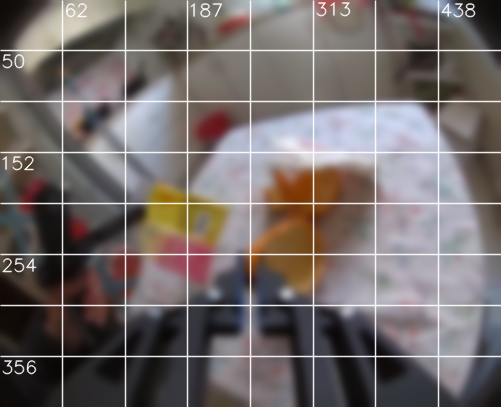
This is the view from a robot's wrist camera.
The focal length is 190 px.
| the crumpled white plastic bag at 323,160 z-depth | 17 cm |
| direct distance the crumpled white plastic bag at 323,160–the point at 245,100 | 134 cm |
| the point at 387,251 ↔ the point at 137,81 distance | 178 cm |
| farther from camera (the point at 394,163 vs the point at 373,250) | the point at 394,163 |
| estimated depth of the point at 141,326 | 5 cm |
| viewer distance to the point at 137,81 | 111 cm |
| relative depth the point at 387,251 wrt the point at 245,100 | -112 cm |
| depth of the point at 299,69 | 91 cm |
